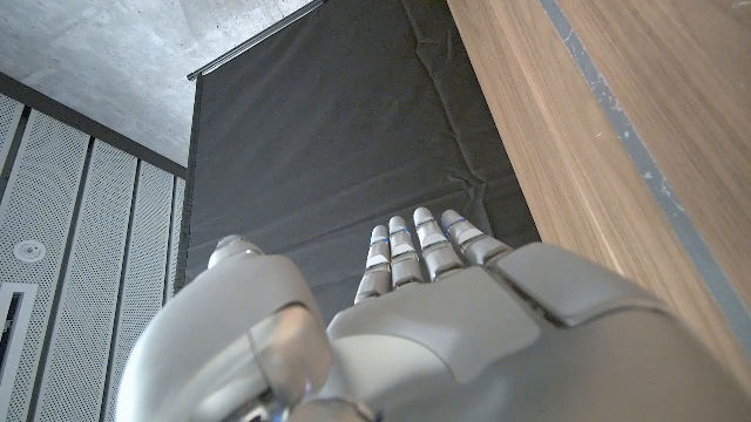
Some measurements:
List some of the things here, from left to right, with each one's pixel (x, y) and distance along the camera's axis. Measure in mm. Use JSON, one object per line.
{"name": "black fabric curtain", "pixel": [354, 115], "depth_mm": 684}
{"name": "wooden panel", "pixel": [583, 191], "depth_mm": 312}

